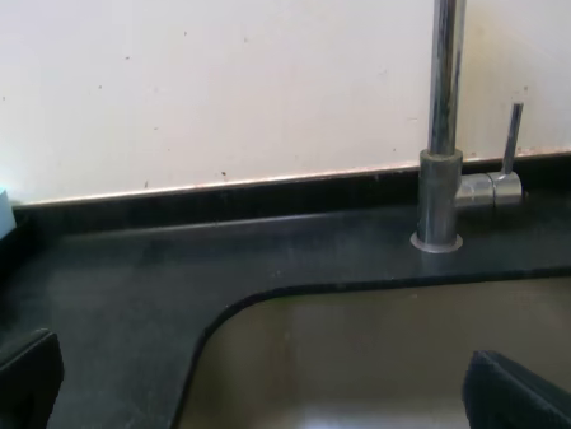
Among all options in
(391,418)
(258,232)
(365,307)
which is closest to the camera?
(391,418)

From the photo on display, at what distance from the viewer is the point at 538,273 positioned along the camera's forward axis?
0.35 metres

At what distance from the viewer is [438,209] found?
38.0 cm

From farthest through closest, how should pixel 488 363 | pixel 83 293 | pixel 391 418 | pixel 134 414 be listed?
pixel 83 293 > pixel 391 418 > pixel 134 414 > pixel 488 363

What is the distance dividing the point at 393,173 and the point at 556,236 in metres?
0.16

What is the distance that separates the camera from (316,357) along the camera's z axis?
359 millimetres

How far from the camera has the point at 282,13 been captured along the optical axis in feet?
1.35

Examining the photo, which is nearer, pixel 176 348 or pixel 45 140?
pixel 176 348

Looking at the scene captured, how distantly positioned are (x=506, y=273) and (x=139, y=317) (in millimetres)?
319

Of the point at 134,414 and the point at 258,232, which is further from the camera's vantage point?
the point at 258,232

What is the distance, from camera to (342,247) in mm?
416

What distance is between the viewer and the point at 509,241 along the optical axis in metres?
0.39

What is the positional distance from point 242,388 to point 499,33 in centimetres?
40.5

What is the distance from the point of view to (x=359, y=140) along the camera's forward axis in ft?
1.52

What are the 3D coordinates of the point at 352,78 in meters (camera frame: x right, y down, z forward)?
(0.069, -0.141, 0.436)

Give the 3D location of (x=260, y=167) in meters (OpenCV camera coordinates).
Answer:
(-0.030, -0.055, 0.483)

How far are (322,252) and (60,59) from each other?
34.9 centimetres

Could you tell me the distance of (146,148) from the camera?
0.48m

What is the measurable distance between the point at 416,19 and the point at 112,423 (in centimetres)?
43.0

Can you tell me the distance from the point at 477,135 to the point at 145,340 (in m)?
0.39

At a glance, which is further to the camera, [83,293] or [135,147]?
[135,147]

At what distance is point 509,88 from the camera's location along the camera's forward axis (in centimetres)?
43.7

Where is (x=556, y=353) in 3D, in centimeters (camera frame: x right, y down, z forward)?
(22.4, 11.5, 35.5)
